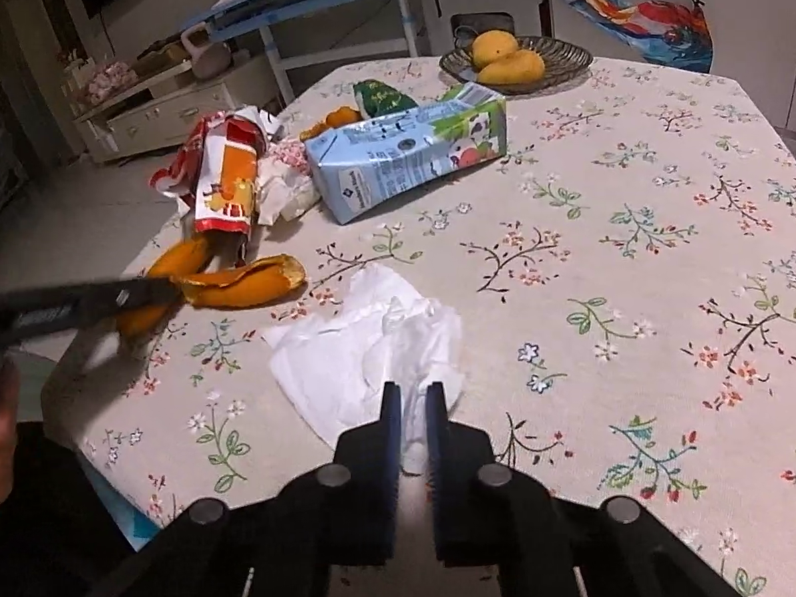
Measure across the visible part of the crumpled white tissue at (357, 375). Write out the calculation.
Physical size ≈ 7.6 cm
Edge pixels: (298, 414), (455, 311)
Size in pixels = √((455 − 298)² + (414 − 311)²) = 188 px
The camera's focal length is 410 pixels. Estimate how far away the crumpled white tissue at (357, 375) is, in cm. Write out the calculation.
Depth = focal length × physical size / size in pixels = 410 × 7.6 / 188 = 16.6 cm
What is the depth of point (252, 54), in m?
1.389
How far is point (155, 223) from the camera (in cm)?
125.6
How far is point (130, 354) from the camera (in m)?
0.199
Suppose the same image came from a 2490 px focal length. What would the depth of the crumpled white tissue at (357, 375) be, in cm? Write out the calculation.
Depth = focal length × physical size / size in pixels = 2490 × 7.6 / 188 = 100.7 cm
